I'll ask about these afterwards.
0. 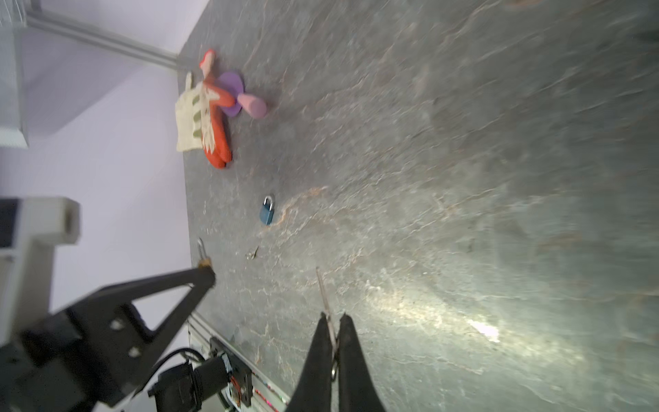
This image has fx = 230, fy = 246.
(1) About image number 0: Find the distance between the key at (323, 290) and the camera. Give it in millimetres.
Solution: 292mm
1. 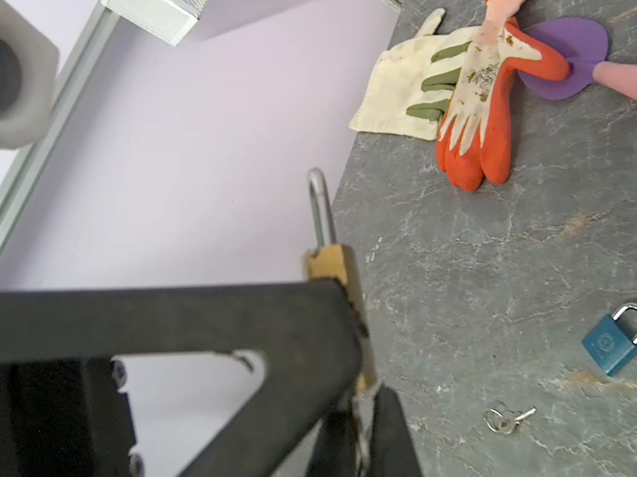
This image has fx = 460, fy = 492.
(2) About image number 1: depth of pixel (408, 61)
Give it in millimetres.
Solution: 599mm
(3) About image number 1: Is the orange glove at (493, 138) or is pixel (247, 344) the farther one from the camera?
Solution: the orange glove at (493, 138)
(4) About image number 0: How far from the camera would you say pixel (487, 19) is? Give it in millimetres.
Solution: 165mm
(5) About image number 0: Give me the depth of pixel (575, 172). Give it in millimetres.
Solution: 139mm
